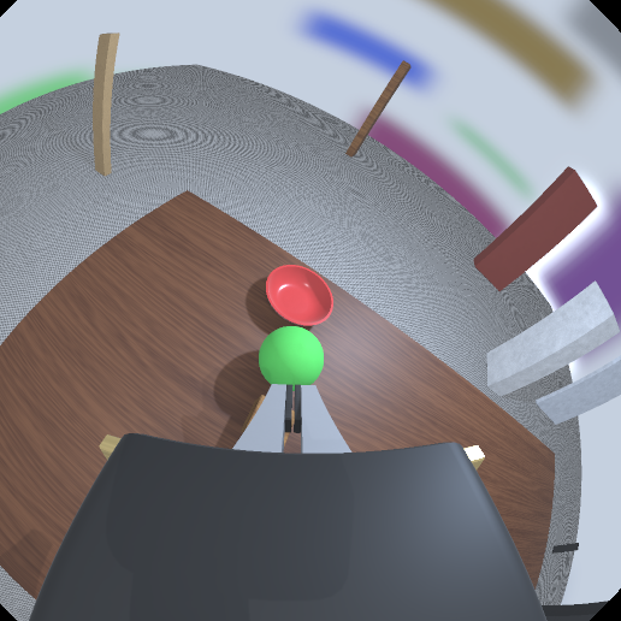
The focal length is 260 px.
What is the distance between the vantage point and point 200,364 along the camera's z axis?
254 millimetres

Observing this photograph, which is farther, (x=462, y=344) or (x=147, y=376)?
(x=462, y=344)

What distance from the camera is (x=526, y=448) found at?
1.336 feet

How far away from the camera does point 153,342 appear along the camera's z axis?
241mm

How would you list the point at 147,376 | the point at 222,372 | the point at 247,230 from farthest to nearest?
the point at 247,230, the point at 222,372, the point at 147,376

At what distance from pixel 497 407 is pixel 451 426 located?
182 millimetres

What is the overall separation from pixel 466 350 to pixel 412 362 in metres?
1.506

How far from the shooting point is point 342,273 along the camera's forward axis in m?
1.408

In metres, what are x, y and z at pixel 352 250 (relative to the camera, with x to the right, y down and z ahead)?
(0.253, -0.362, 1.558)

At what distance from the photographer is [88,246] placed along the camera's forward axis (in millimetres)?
854

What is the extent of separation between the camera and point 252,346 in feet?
0.951

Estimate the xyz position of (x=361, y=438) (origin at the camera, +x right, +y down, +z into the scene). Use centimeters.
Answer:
(6.1, 15.2, 28.3)

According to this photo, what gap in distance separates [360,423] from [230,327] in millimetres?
191

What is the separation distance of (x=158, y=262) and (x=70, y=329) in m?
0.138

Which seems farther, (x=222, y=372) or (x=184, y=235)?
(x=184, y=235)

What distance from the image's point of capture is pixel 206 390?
0.242 metres

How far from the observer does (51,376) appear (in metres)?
0.168
